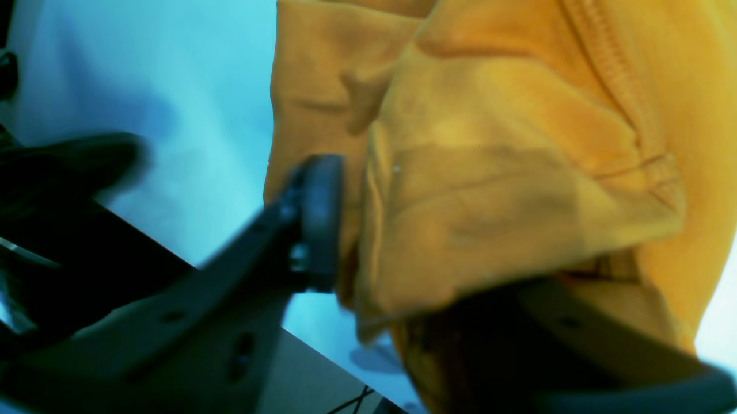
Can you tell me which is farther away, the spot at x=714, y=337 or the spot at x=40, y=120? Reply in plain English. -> Farther: the spot at x=40, y=120
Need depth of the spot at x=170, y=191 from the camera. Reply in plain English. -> Estimated at 11.3 inches.
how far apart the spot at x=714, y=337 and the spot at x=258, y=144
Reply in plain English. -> Around 10.2 inches.
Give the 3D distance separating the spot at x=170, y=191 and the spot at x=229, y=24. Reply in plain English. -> My estimate is 6.3 inches.
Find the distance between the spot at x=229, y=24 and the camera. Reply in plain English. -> I'd say 8.4 inches.
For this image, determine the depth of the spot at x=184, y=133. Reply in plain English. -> 10.3 inches from the camera.
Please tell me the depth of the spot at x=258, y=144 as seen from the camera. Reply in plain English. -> That's 8.8 inches.
